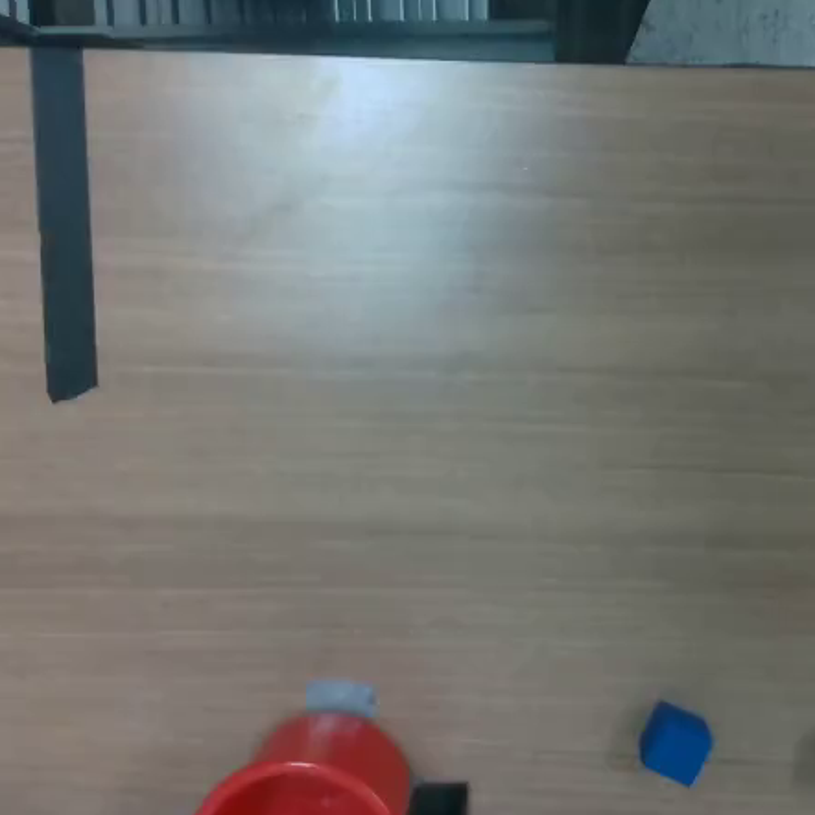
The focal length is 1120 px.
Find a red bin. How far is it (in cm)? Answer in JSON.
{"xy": [321, 799], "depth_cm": 54.9}
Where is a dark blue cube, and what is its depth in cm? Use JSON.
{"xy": [677, 740], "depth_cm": 52.4}
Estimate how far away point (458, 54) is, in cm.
104.1
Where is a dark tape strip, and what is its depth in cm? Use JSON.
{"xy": [59, 80], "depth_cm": 50.2}
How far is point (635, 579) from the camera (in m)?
0.54
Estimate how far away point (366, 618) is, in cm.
54.1
